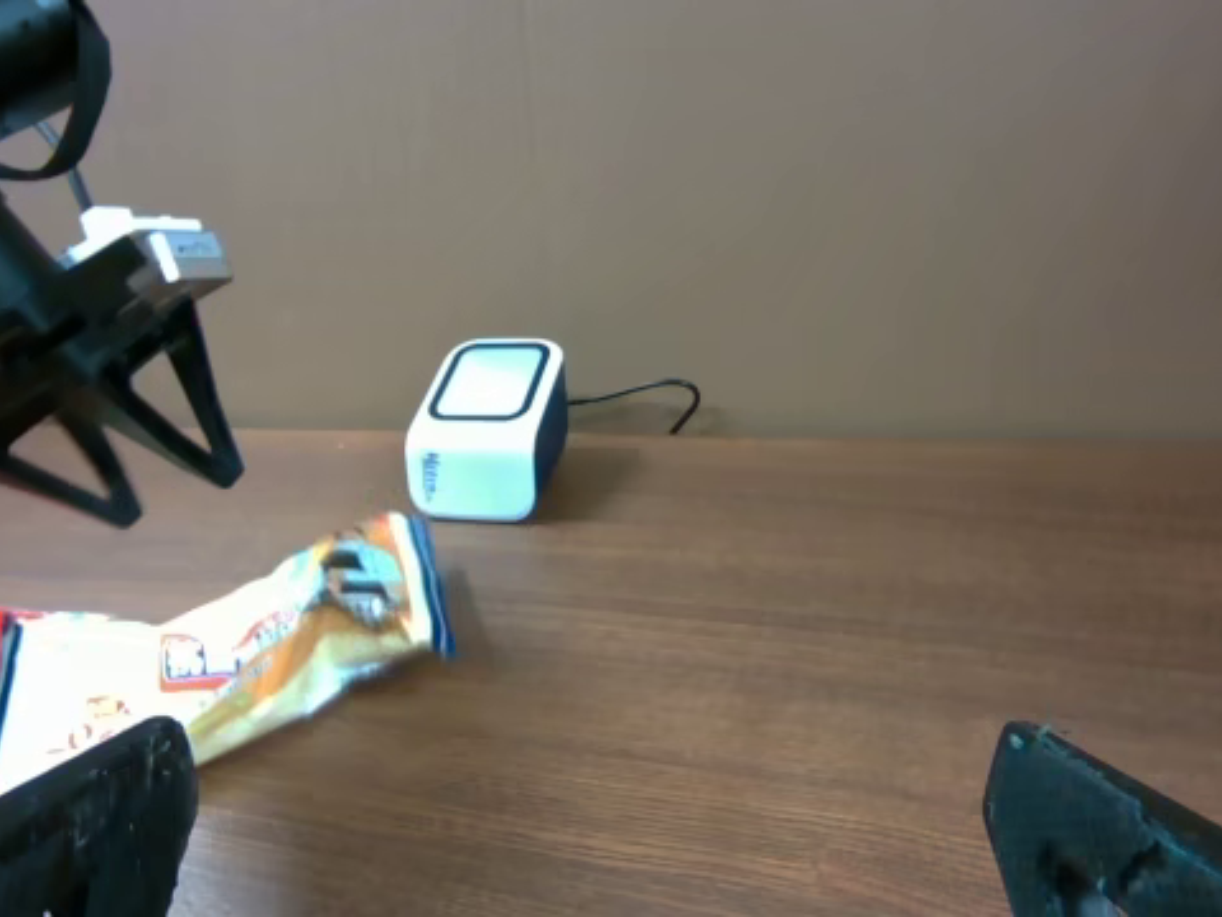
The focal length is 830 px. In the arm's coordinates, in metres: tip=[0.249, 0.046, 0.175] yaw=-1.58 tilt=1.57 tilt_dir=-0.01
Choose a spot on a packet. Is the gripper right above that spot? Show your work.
Packet: at (260, 653)
Going straight down, the gripper lands: below the picture
Error right in the picture: about -0.159 m
Error up in the picture: about 0.219 m
Picture right, in the arm's axes = (cos(yaw), sin(yaw)) = (cos(-1.58), sin(-1.58)) = (-0.009, -1.000)
Picture up, in the arm's axes = (-sin(yaw), cos(yaw)) = (1.000, -0.009)
Move = error right * picture right + error up * picture up = -0.159 * (-0.009, -1.000) + 0.219 * (1.000, -0.009) = (0.220, 0.157) m
Target = tip + move = (0.249, 0.046) + (0.220, 0.157) = (0.469, 0.203) m
Distance to move = sqrt(0.220^2 + 0.157^2) = 0.270 m
Lined up (within 0.02 m)? 0.270 >= 0.02, so no
